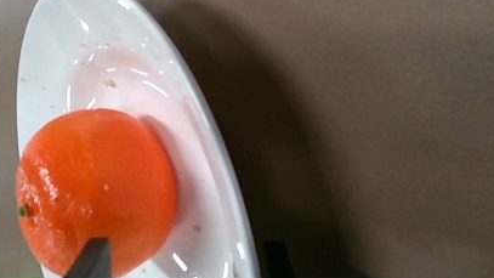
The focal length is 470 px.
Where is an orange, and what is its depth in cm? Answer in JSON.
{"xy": [95, 177], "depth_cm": 17.5}
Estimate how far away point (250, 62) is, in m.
0.17
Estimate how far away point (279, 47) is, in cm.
15.8
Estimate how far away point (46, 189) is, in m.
0.18
